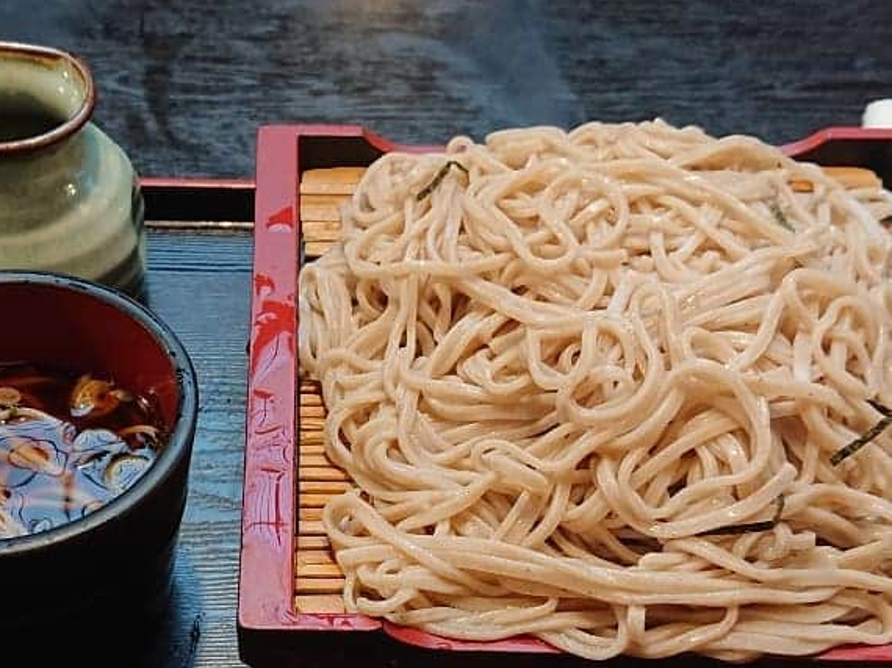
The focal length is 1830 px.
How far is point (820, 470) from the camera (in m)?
0.401
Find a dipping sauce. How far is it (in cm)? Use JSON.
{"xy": [3, 451], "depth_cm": 40.9}
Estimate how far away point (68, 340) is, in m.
0.416
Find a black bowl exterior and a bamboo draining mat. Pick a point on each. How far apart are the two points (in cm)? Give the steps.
Black bowl exterior: pixel (21, 563), depth ≈ 35.6 cm
Bamboo draining mat: pixel (313, 457), depth ≈ 42.7 cm
Gap in the image plane ≈ 6.1 cm
Depth gap = 42.7 − 35.6 = 7.1 cm
Distance = √(gap in the image plane² + depth gap²) = √(6.1² + 7.1²) = 9.4 cm
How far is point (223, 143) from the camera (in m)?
0.585
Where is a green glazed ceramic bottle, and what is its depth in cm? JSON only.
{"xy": [11, 174], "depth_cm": 43.6}
